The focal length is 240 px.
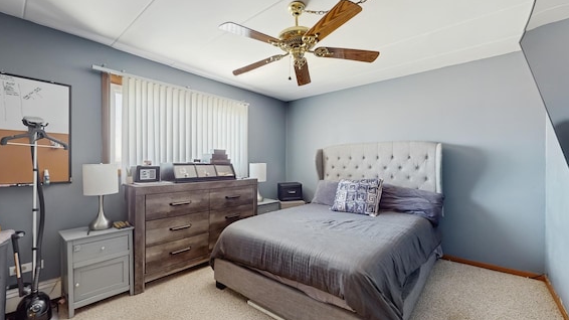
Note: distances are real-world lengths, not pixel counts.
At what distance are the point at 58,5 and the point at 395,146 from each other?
3.76 metres

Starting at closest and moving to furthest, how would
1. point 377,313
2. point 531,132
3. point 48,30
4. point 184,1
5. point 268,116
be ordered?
point 377,313 < point 184,1 < point 48,30 < point 531,132 < point 268,116

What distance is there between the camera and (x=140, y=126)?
9.25 ft

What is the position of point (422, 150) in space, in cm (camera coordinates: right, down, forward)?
(176, -12, 313)

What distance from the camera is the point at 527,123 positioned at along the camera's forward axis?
8.78ft

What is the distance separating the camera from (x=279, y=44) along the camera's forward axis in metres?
1.88

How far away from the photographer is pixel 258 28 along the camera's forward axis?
224cm

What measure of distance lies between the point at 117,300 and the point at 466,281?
344cm

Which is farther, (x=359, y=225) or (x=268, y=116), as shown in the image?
(x=268, y=116)

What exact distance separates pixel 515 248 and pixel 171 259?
3.76m

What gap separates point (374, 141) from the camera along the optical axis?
3.70m

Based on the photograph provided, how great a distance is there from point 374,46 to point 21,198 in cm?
361

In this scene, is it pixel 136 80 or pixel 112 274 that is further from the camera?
pixel 136 80

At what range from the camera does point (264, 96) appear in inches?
173

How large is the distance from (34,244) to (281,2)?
270cm

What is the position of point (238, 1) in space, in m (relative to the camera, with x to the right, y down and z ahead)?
(-0.35, -1.21, 1.86)

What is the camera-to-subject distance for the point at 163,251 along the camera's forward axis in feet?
8.15

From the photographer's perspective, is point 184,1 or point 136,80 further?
point 136,80

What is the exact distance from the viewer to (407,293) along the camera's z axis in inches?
72.2

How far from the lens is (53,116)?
7.27 feet

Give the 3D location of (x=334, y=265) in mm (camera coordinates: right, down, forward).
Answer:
(323, 687, 1592)

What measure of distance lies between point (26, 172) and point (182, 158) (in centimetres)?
144

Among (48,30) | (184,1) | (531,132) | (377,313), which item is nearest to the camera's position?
(377,313)
